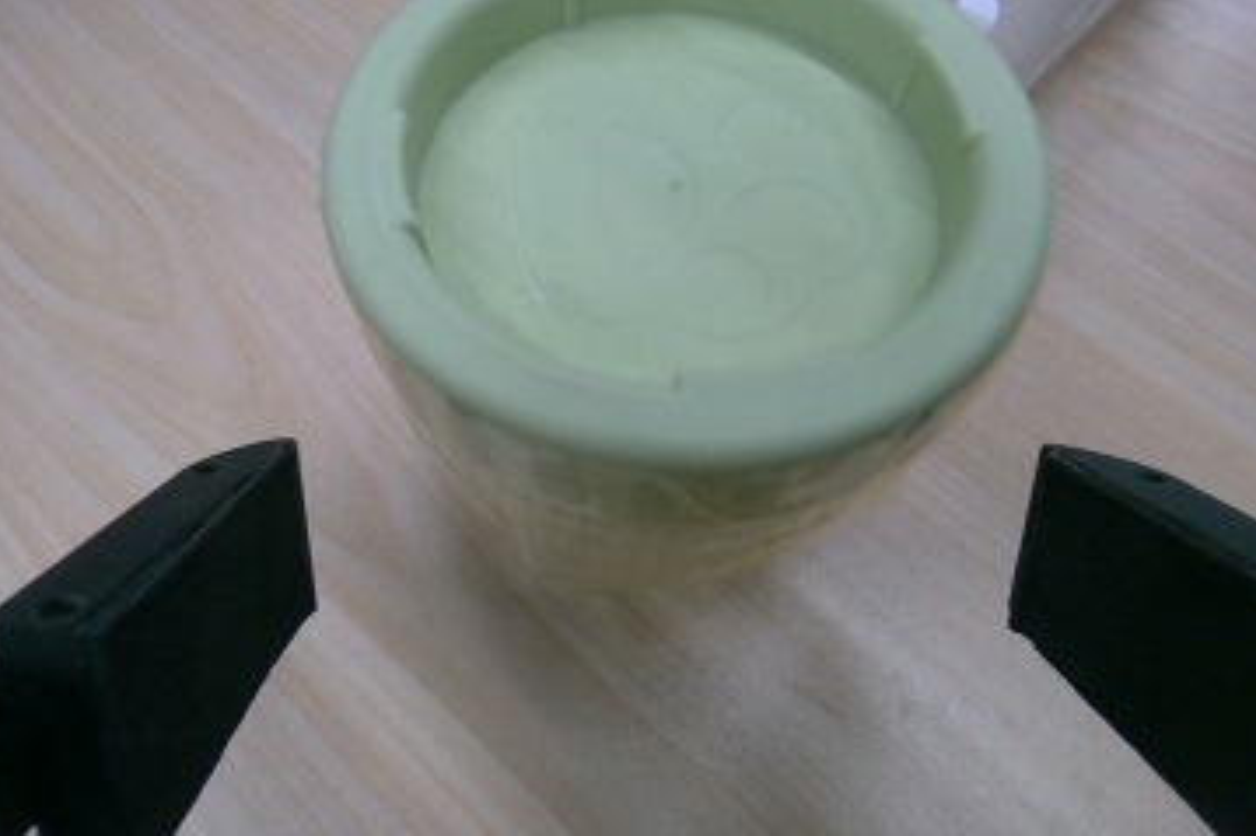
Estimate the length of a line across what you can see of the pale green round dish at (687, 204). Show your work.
Physical size ~ 6.9 cm
Edges: (348, 292), (1030, 292)
Size in the image = 1030 - 348 = 682 px
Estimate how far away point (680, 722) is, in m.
0.130
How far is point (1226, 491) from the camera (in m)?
0.147
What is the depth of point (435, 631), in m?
0.136
